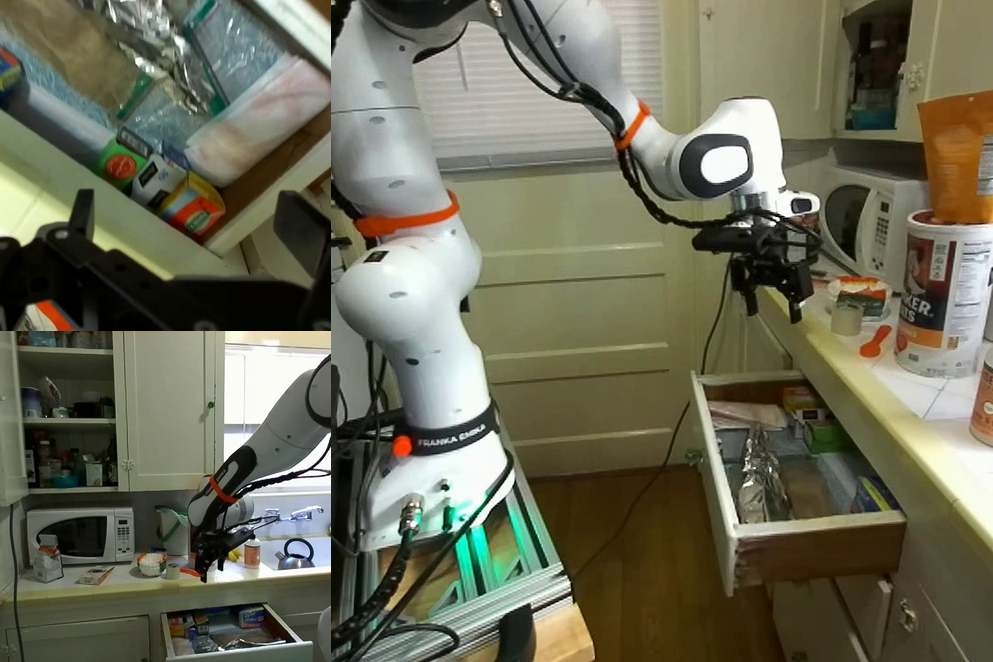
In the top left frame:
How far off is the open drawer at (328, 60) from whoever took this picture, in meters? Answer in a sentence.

The open drawer at (328, 60) appears at a camera distance of 0.315m.

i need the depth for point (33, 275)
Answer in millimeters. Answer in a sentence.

The distance between the lens and point (33, 275) is 107mm.

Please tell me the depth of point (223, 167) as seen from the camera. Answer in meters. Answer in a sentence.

Measured from the camera, point (223, 167) is 0.430m away.

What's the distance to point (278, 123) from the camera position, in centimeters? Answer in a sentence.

The estimated depth of point (278, 123) from the camera is 38.9cm.

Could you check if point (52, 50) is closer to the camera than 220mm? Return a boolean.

false

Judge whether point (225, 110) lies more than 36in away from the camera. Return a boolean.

false

